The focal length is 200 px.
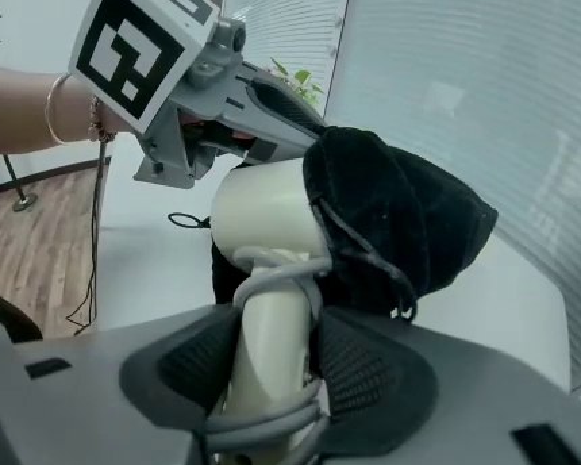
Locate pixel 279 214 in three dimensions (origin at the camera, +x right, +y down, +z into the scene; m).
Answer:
(-0.006, -0.009, 0.098)

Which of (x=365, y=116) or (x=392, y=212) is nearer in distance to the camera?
(x=392, y=212)

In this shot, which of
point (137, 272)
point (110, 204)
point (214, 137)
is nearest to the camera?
point (214, 137)

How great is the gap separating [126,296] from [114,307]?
1.5 centimetres

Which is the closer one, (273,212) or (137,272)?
(273,212)

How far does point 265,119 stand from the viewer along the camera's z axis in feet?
0.39

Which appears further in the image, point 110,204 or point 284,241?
point 110,204

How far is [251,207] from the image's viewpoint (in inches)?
3.92

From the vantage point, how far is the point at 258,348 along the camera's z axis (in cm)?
8.7

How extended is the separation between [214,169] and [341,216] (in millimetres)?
316

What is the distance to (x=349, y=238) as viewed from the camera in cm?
9.5

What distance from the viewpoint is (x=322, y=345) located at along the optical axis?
0.10 m

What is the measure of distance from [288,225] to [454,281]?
0.27m

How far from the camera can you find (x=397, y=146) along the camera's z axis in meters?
0.48

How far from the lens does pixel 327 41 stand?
0.48 m

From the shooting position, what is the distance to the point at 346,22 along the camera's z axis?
410mm

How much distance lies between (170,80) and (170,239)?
18.2cm

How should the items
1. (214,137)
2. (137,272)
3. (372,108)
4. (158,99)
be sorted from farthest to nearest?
1. (372,108)
2. (137,272)
3. (214,137)
4. (158,99)

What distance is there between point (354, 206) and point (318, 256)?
3.0 centimetres

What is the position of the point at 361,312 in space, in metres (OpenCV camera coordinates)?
(0.033, 0.038, 0.091)

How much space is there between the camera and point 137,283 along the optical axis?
0.17m

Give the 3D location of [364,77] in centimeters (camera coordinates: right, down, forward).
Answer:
(21.9, -43.8, 46.5)

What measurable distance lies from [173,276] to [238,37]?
21.0 centimetres
